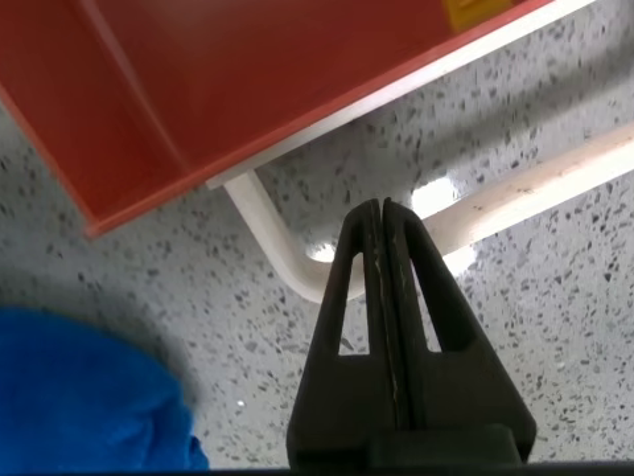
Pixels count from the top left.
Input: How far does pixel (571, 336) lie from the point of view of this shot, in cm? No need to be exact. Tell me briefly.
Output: 18 cm, roughly.
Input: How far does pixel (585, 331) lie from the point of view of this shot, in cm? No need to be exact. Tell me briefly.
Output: 18 cm, roughly.
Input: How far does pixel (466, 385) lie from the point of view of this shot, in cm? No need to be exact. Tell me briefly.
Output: 7 cm, roughly.
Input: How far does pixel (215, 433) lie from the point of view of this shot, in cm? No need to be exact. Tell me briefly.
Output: 19 cm, roughly.
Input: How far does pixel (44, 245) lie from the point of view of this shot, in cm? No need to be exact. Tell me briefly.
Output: 16 cm, roughly.
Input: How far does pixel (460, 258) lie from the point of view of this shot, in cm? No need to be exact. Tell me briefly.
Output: 16 cm, roughly.
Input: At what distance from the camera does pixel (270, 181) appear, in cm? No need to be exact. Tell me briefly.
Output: 15 cm.
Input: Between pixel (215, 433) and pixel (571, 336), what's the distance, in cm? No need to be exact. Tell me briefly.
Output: Just about 16 cm.
